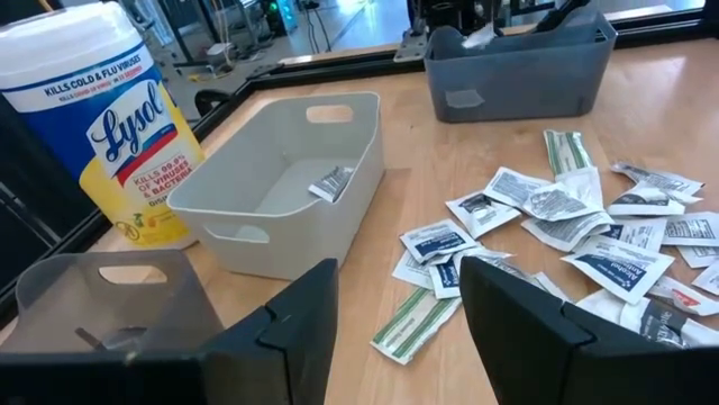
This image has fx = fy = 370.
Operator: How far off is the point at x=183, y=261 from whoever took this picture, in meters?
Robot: 0.231 meters
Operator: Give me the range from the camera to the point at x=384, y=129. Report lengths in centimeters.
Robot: 48.0 centimeters
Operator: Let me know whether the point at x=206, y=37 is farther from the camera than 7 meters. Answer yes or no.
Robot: No
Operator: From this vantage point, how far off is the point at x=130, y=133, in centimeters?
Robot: 29.5 centimeters
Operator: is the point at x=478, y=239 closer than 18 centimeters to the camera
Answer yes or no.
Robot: No
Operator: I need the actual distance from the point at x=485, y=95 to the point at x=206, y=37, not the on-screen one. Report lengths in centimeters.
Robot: 502.8 centimeters
